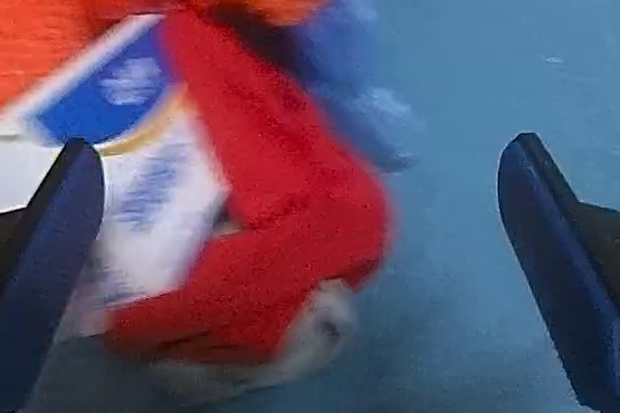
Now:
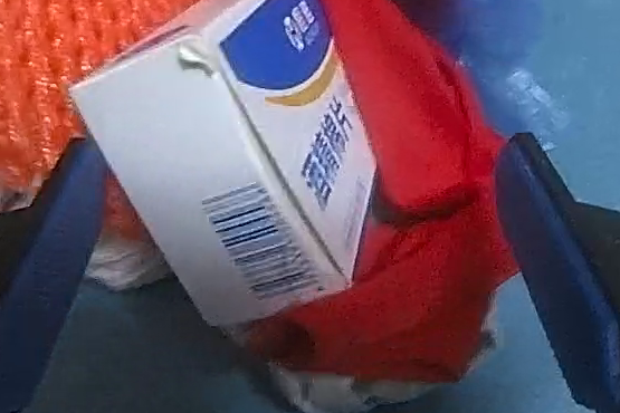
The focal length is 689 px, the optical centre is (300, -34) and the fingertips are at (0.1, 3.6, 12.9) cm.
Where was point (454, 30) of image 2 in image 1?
[302, 63]
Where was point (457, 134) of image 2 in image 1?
[299, 157]
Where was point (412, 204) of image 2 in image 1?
[251, 223]
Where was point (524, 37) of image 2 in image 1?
[363, 64]
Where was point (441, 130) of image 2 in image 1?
[283, 155]
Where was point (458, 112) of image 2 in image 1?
[299, 138]
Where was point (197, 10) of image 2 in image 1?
[51, 75]
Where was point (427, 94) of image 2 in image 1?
[267, 125]
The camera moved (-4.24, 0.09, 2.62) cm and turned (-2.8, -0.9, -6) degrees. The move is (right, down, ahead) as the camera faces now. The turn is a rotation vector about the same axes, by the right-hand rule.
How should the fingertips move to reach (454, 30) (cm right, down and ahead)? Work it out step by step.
In image 1: (302, 63)
Lens distortion: small
Without the rotation = (302, 63) rotated by (2.8, 0.9, 6) degrees = (304, 29)
Disparity in x = 304 - 454 = -150 px
Pixels from centre = 304 - 300 = 4 px
Depth = (focal length × move right - pixels from centre × move ahead) / disparity = (689 × (-4.24) - 4 × 2.62) / (-150) = (-2921.36 - 10.48) / (-150) = -2931.84 / (-150) = 19.5 cm
Right of the camera = (x - centre x) × depth / focal length = (454 - 300) × 19.5 / 689 = 4.4 cm
Down from the camera = (y - centre y) × depth / focal length = (30 - (-34)) × 19.5 / 689 = 1.8 cm
From the fingertips = (right, down, depth) - fingertips = (4.4, 1.8, 19.5) - (0.1, 3.6, 12.9) = (4.3, -1.8, 6.6) cm
Would closing now pinch that exact spot? no
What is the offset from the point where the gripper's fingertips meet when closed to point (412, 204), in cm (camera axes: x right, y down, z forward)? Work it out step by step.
In image 1: (251, 223)
Lens distortion: large, but it mostly cancels out here
Without the rotation = (251, 223) rotated by (2.8, 0.9, 6) degrees = (238, 179)
Disparity in x = 238 - 412 = -174 px
Pixels from centre = 238 - 300 = -62 px
Depth = (focal length × move right - pixels from centre × move ahead) / disparity = (689 × (-4.24) - (-62) × 2.62) / (-174) = (-2921.36 - (-162.44)) / (-174) = -2758.92 / (-174) = 15.9 cm
Right of the camera ≈ 2.7 cm
Down from the camera ≈ 5.8 cm
From the fingertips = (right, down, depth) - fingertips = (2.7, 5.8, 15.9) - (0.1, 3.6, 12.9) = (2.6, 2.2, 3.0) cm
Would closing now pinch that exact spot? no
